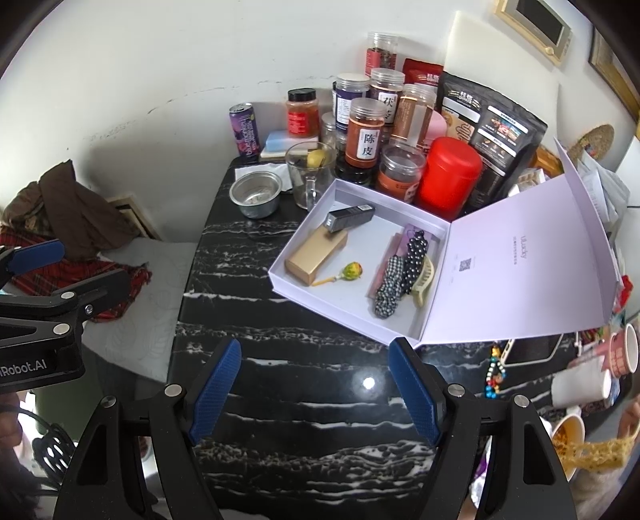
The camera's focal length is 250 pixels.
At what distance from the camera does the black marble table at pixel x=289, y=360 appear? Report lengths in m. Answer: 0.327 m from the camera.
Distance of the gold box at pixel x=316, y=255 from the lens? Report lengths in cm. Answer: It's 36.2 cm away.
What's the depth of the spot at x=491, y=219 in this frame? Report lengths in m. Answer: That's 0.279 m.
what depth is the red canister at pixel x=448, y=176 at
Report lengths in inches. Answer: Maybe 13.7 in.
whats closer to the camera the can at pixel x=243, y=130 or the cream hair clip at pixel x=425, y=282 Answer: The cream hair clip, I think.
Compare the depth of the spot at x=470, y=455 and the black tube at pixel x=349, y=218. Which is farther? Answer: That would be the black tube at pixel x=349, y=218.
